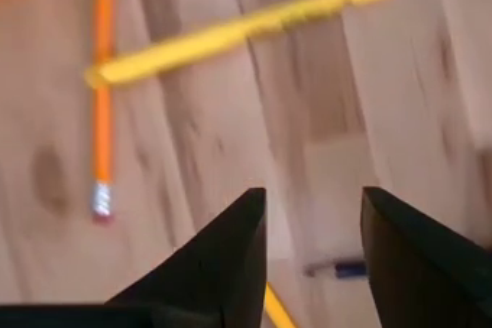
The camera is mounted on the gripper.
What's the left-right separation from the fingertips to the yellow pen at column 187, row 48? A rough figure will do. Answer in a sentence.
Lining my fingers up with the yellow pen at column 187, row 48 takes a sideways move of 49 millimeters to the left.
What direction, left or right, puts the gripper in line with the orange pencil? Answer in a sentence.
To line up with the orange pencil, the gripper must shift left.
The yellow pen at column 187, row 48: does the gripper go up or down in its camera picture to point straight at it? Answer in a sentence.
In the gripper's camera frame, the direction toward the yellow pen at column 187, row 48 is up.
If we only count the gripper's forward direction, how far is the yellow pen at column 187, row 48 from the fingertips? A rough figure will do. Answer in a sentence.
The approach-axis offset between the TCP and the yellow pen at column 187, row 48 is 108 millimeters.
